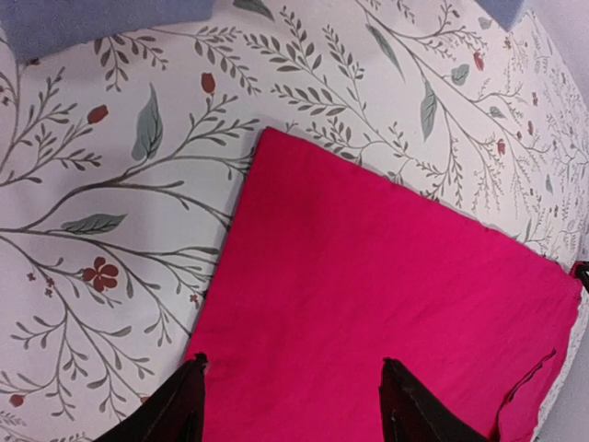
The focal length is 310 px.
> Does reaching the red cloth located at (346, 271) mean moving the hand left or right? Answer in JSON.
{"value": "right"}
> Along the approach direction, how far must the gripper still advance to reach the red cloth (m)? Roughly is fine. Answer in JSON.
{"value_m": 0.07}
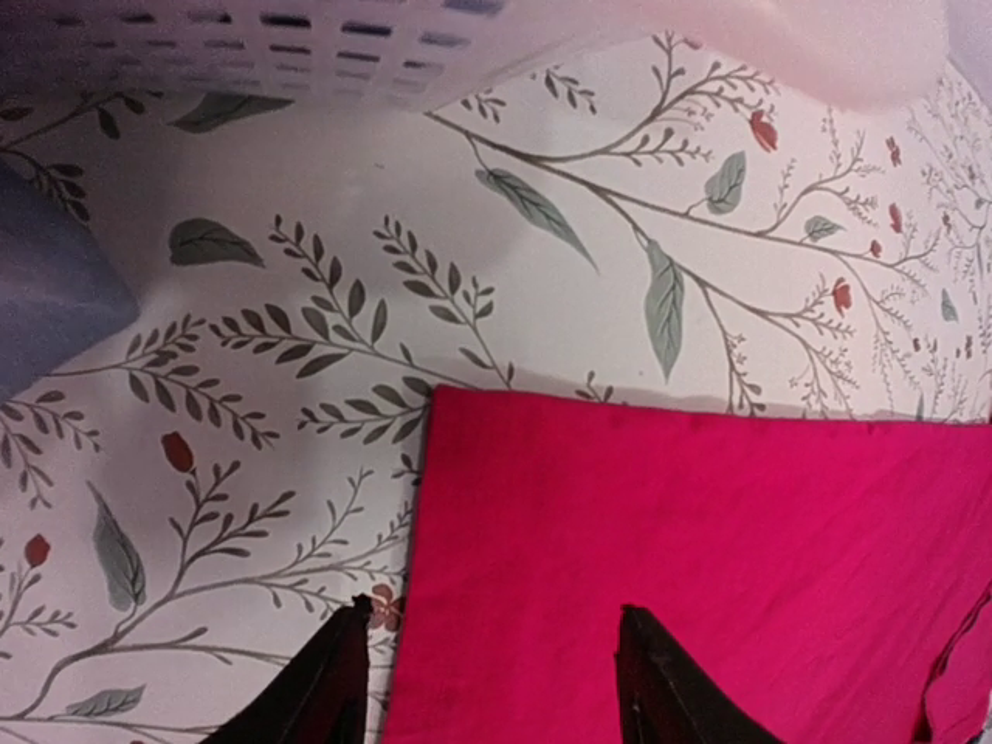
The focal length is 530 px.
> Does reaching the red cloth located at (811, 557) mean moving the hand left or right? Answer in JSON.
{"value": "right"}
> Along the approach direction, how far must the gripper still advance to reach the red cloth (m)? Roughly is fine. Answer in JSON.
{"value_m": 0.07}
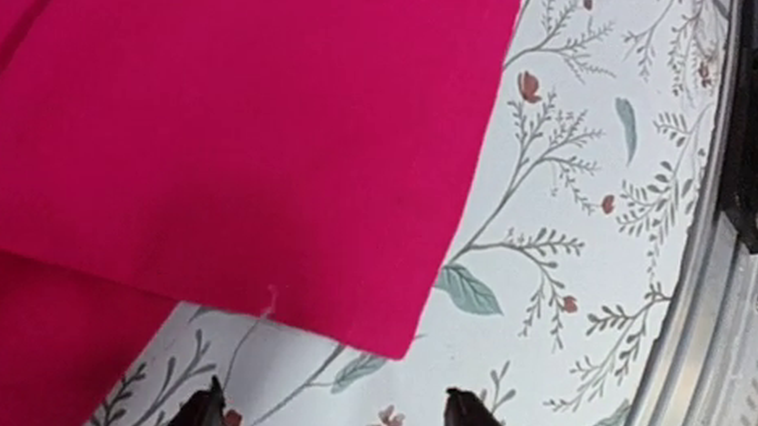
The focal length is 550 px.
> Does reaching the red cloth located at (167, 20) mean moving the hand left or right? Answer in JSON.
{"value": "left"}
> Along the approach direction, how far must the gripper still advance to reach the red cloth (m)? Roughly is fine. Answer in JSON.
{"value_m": 0.07}
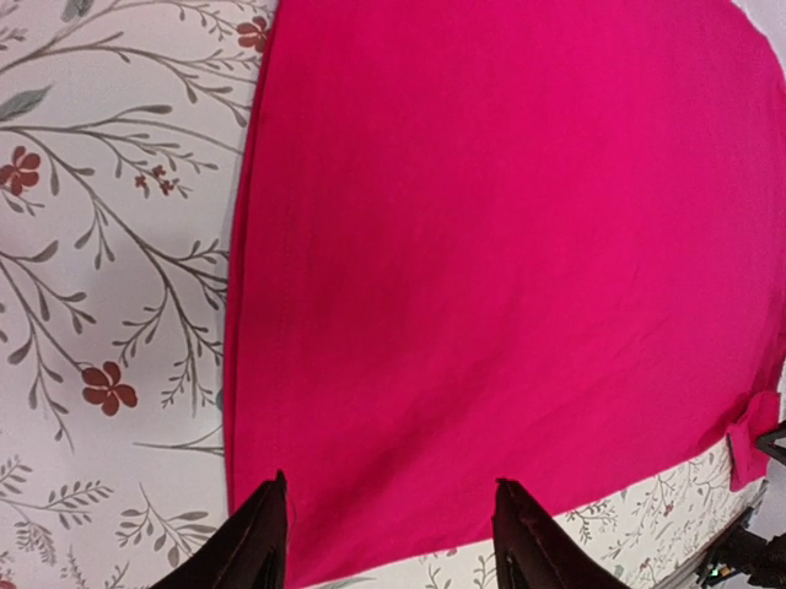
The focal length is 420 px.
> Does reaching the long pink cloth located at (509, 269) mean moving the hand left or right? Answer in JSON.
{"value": "right"}
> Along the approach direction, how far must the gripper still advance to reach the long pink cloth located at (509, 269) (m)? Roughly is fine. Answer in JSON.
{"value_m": 0.09}
